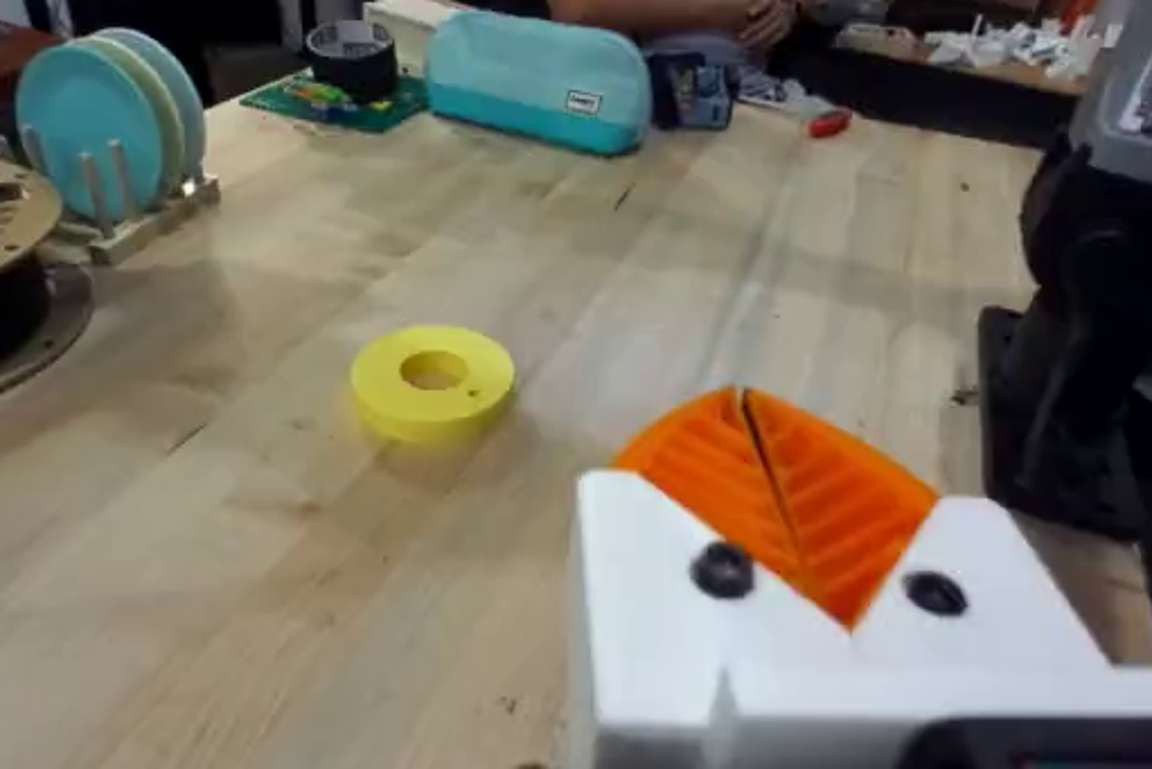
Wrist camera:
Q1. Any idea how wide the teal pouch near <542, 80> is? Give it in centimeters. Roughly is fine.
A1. Roughly 10 cm.

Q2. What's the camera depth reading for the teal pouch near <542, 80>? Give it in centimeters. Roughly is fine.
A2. Roughly 76 cm.

